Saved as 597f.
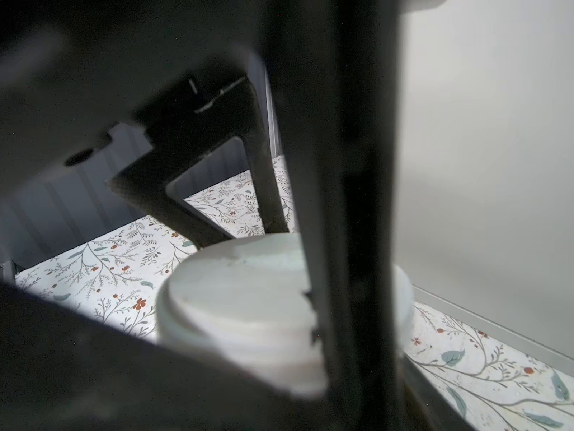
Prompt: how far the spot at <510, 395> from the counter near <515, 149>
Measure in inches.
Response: 9.1

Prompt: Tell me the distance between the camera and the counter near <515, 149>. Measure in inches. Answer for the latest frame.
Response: 8.2

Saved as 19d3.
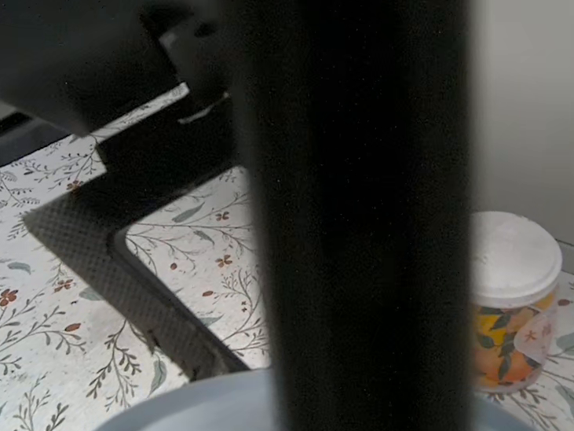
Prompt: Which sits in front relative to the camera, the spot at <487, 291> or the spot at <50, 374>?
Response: spot at <487, 291>

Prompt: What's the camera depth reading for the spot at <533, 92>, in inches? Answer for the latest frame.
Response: 12.3

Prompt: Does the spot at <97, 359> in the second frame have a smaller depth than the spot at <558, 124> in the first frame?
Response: no

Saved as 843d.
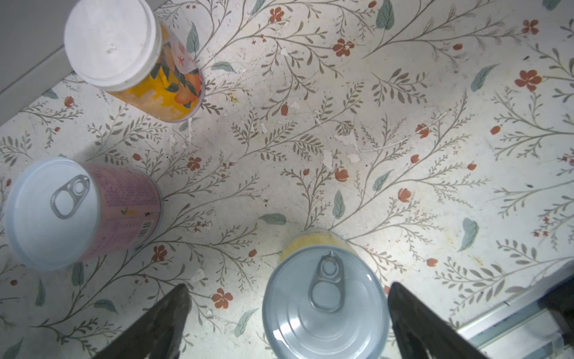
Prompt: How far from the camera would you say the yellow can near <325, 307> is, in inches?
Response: 4.8

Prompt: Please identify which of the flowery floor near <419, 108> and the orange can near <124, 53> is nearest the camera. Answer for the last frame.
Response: orange can

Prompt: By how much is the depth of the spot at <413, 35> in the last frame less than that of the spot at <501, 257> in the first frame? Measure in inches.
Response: 2.5

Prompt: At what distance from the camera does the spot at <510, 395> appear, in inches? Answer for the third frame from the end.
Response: 9.8

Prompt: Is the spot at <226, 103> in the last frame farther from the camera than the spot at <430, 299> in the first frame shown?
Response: no

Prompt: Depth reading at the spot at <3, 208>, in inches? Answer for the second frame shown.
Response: 22.3

